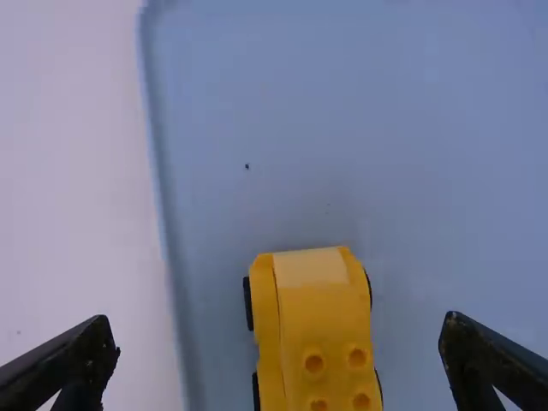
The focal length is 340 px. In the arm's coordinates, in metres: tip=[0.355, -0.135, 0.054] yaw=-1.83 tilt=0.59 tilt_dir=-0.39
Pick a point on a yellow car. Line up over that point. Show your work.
Yellow car: pixel (320, 329)
Where the gripper would land: (269, 309)
Error right in the image ~ 0.018 m
Error up in the image ~ -0.006 m
Image right, in the arm's axes = (cos(yaw), sin(yaw)) = (cos(-1.83), sin(-1.83)) = (-0.256, -0.967)
Image up, in the arm's axes = (-sin(yaw), cos(yaw)) = (0.967, -0.256)
Move = error right * image right + error up * image up = 0.018 * (-0.256, -0.967) + (-0.006) * (0.967, -0.256) = (-0.010, -0.016) m
New position = tip + move = (0.355, -0.135) + (-0.010, -0.016) = (0.345, -0.151) m
Distance to move = sqrt((-0.010)**2 + (-0.016)**2) = 0.019 m
Lined up before moving (within 0.02 m)? 0.019 < 0.02, so yes
